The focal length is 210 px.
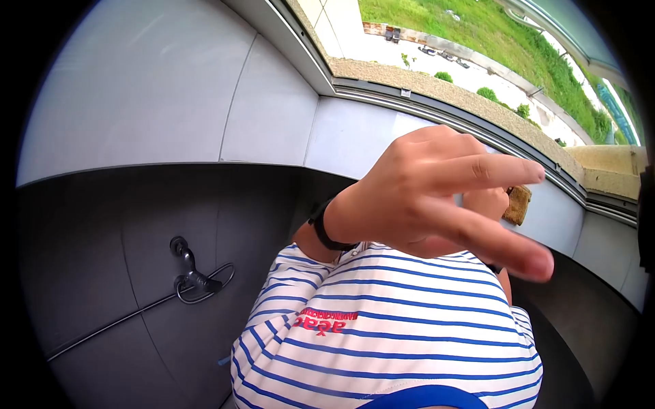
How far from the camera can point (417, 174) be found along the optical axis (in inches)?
4.50

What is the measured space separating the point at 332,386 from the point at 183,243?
0.61m

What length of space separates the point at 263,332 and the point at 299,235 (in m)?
0.16

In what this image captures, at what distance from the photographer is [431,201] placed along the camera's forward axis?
4.15 inches

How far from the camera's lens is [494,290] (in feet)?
0.61

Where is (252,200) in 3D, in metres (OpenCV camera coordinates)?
(-0.371, -0.088, 0.905)

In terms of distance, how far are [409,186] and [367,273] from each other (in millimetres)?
125

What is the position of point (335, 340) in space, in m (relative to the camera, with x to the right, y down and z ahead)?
(0.001, 0.106, 0.162)

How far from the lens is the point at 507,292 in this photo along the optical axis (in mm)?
293

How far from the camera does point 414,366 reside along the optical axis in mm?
131

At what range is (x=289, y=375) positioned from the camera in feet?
0.46

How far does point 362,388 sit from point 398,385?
28 millimetres

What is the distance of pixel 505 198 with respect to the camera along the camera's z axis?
26.9 centimetres

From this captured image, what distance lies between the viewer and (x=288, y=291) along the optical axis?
23.3cm

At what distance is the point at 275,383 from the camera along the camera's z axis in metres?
0.13

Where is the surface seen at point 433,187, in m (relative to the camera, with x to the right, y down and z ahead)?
(0.054, -0.017, 0.105)
